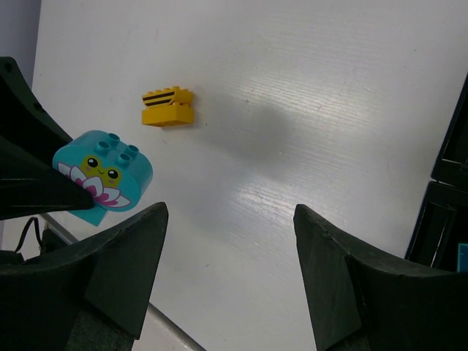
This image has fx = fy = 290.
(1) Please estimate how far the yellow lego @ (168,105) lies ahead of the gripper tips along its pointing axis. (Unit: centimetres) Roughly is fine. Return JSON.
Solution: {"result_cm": 21}
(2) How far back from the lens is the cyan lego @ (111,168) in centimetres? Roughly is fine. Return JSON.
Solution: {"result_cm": 19}
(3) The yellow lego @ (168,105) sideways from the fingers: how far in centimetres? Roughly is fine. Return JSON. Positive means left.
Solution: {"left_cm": 8}
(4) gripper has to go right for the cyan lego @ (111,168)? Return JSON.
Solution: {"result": false}
